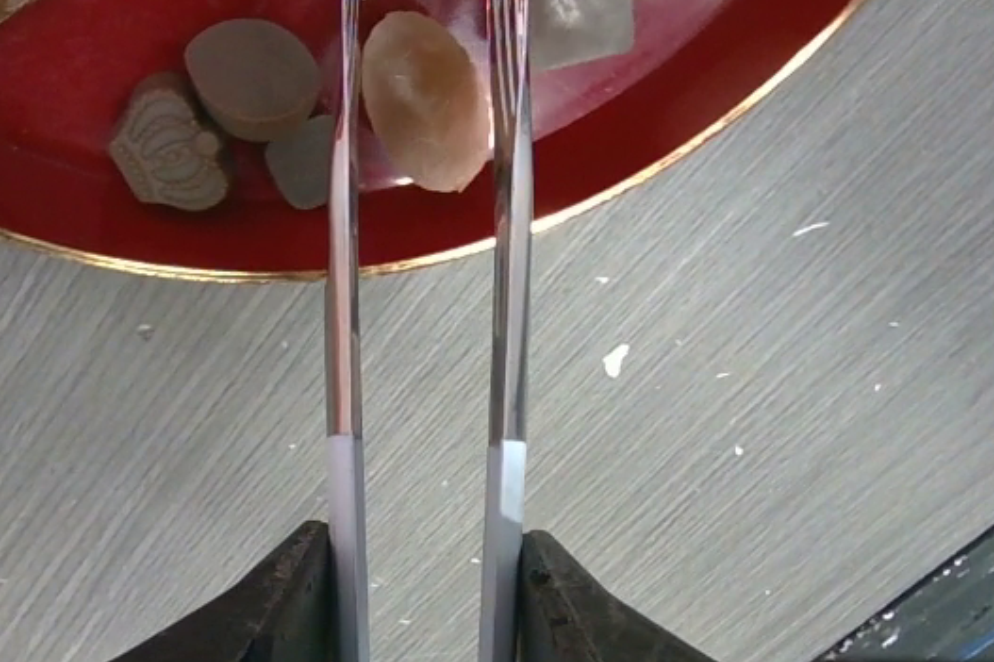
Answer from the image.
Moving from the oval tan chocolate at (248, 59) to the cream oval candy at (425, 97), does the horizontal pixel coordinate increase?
Yes.
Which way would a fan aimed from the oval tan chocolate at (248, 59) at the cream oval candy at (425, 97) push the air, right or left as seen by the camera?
Right.
